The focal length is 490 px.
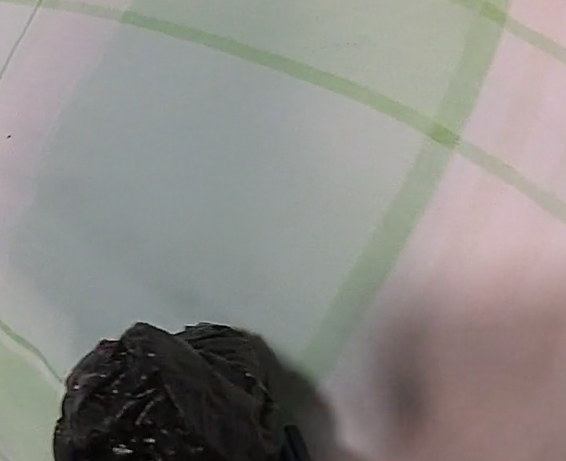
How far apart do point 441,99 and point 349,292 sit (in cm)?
5.9

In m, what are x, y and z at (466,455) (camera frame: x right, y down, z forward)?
(0.051, 0.055, 0.111)

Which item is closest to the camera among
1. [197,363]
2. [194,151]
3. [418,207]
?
[197,363]

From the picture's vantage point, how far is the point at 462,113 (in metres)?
0.123

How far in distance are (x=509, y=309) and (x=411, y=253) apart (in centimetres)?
3.0

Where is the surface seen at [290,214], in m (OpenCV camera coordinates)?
(0.002, -0.004, 0.134)

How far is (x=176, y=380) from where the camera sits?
0.095 m

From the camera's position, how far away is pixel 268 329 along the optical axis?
13.0 cm

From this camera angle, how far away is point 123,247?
14.7 cm

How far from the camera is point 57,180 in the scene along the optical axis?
0.160m

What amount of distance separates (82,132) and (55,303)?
0.202 ft

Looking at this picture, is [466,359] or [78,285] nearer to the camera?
[466,359]

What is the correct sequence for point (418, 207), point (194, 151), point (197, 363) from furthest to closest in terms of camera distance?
point (194, 151) → point (418, 207) → point (197, 363)

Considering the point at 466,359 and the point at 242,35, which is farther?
the point at 242,35

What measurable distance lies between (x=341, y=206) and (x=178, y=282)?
0.052 metres

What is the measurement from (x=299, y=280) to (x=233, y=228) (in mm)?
24

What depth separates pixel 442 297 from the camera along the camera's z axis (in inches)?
4.70

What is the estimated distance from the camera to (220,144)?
0.143 meters

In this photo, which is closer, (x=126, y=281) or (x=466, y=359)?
(x=466, y=359)

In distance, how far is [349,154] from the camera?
0.131 m

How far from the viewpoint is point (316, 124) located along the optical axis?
5.31 inches

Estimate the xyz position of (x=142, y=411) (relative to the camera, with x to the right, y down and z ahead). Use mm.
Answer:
(-28, 37, 90)
